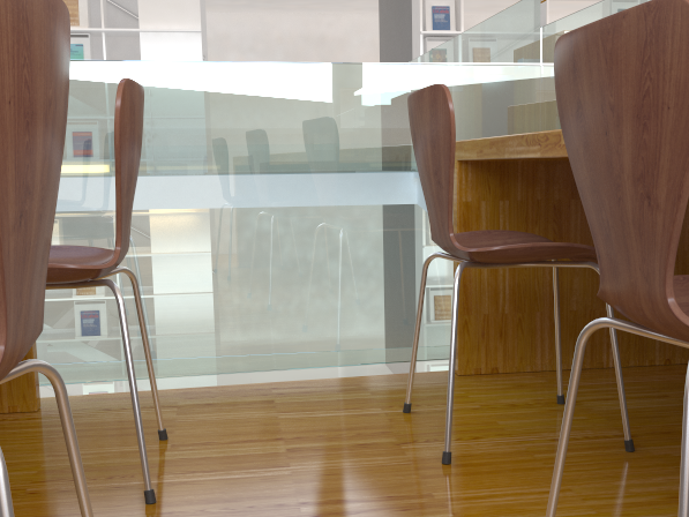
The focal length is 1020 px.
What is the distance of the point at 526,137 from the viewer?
2.00 meters

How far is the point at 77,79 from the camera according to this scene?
2464 mm

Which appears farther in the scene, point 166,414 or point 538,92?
point 538,92

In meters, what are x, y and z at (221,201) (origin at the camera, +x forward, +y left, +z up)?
(2.55, 0.30, 0.14)

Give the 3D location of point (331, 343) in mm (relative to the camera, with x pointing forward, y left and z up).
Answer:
(2637, 32, -219)

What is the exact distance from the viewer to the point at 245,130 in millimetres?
2550

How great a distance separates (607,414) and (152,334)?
1.11 metres

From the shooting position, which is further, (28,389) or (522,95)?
(522,95)

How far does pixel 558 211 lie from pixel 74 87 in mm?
1228

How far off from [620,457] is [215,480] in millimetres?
749

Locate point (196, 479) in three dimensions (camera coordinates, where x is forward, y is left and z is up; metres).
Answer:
(1.82, 0.26, -0.39)

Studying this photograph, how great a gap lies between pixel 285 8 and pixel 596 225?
37.0 feet

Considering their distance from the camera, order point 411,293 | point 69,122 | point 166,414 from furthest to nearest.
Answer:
1. point 411,293
2. point 69,122
3. point 166,414

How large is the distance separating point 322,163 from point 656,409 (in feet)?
3.31

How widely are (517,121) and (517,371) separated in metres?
0.65

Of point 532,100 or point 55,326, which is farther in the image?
point 532,100

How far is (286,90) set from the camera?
2.56 meters

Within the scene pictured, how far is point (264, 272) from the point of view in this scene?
2.59 metres

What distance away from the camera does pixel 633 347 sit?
8.87 ft

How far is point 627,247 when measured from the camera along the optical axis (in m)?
1.06

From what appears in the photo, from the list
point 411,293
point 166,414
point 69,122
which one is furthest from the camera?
point 411,293

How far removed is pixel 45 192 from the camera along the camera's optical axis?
88 cm

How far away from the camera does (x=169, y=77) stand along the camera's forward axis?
2504 millimetres
